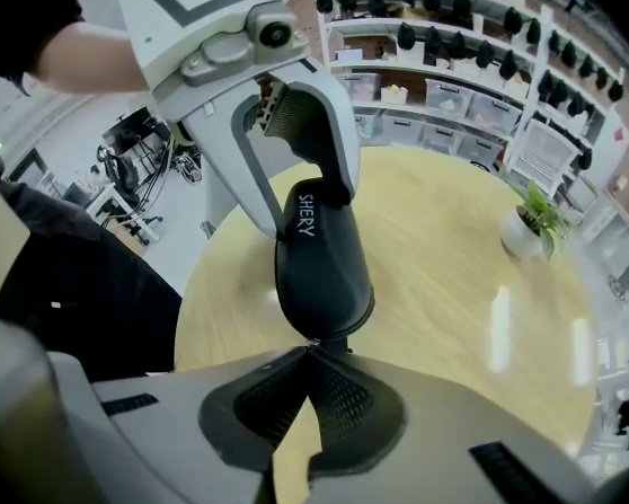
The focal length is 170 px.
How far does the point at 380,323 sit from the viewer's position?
12.8 centimetres

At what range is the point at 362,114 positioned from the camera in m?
1.56

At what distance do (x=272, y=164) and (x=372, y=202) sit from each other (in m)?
0.55

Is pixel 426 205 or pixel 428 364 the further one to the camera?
pixel 426 205

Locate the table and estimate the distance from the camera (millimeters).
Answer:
(460,280), 137 millimeters

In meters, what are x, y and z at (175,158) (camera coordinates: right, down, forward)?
(-2.821, -1.967, 2.670)

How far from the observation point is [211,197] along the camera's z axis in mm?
506

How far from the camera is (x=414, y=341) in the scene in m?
0.11

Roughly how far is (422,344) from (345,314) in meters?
0.08

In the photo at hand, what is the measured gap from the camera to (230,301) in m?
0.16

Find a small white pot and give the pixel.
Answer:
(520, 237)

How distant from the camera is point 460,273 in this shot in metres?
0.14

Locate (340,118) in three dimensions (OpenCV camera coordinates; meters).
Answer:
(0.019, -0.094, 0.104)

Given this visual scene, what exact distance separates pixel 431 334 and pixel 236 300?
0.18m

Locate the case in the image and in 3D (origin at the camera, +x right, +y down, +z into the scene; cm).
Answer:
(320, 258), at (0.4, 0.4, 10.4)

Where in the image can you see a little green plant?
(537, 208)

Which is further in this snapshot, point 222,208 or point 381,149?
point 222,208

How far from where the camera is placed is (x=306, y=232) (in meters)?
0.12

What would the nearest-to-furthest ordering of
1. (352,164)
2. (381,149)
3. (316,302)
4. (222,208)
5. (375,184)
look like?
(316,302), (352,164), (375,184), (381,149), (222,208)

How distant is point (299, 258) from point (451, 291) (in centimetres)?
14.4

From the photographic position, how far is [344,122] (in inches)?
4.17
